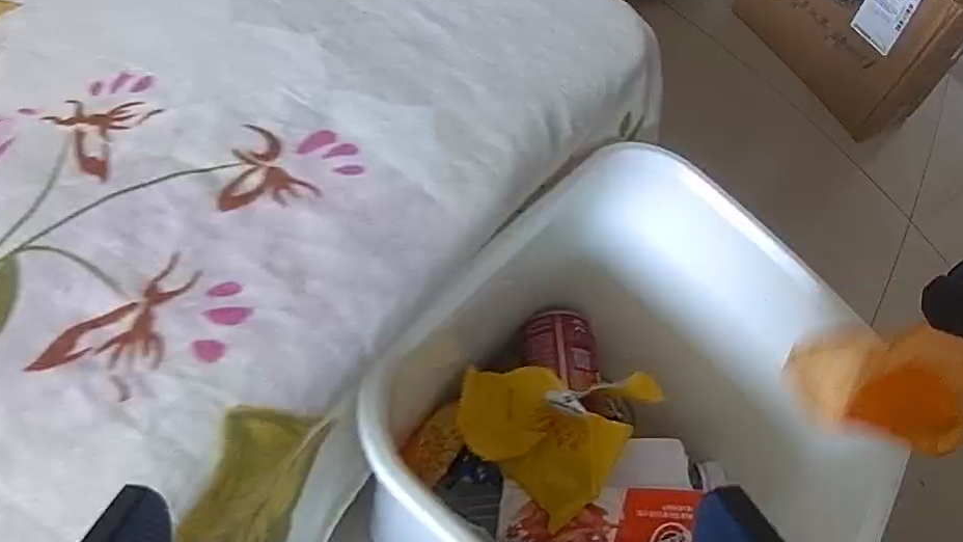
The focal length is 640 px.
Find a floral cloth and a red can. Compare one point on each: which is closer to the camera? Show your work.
Floral cloth: pixel (42, 180), depth ≈ 18.1 cm
Red can: pixel (561, 343), depth ≈ 38.9 cm
Depths: 18.1 < 38.9
Answer: floral cloth
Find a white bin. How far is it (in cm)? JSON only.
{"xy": [623, 160], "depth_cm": 30.0}
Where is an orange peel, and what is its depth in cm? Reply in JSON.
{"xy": [892, 382], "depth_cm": 17.8}
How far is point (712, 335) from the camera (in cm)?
34.8
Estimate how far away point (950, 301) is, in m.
0.159
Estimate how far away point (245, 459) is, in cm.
15.5
